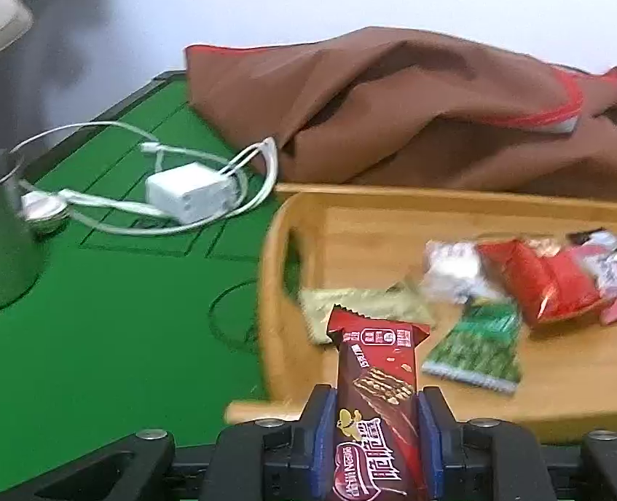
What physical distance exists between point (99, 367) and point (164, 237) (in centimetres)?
15.3

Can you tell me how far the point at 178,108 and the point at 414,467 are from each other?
2.316 ft

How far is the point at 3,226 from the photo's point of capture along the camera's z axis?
0.336 metres

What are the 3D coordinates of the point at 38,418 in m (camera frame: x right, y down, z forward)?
(-0.152, 0.090, 0.264)

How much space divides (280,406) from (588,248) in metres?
0.254

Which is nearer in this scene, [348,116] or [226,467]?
[226,467]

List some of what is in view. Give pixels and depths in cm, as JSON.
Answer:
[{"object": "green table", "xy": [93, 333], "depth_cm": 33.0}, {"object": "bamboo tray", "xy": [355, 231], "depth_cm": 42.2}, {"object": "dark red chocolate wafer bar", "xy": [375, 442], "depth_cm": 14.0}, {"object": "large red pouch", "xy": [545, 278], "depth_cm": 31.2}]

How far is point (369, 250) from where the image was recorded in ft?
1.308

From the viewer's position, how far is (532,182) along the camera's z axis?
45.0 cm

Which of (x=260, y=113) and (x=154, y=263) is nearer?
(x=154, y=263)

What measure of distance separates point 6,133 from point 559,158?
1.079 m

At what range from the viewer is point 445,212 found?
0.450 meters

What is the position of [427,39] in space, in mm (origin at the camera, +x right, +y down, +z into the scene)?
(105, -194, 464)

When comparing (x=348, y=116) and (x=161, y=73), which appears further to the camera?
(x=161, y=73)

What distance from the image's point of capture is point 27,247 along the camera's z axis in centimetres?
36.4

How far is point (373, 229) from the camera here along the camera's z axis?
426 mm

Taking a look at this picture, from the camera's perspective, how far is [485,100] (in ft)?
1.389

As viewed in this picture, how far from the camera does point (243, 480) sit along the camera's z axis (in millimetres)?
80
